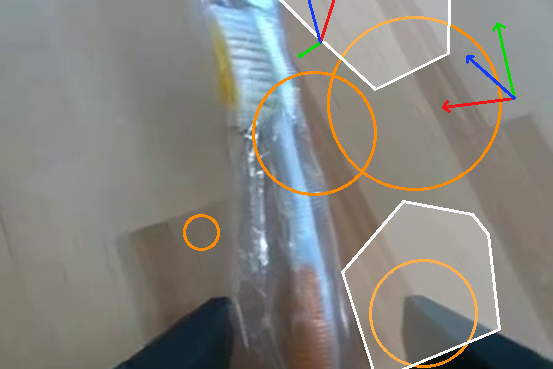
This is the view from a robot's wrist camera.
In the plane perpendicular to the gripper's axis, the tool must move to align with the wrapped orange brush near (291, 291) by 8 mm left and 8 mm up.
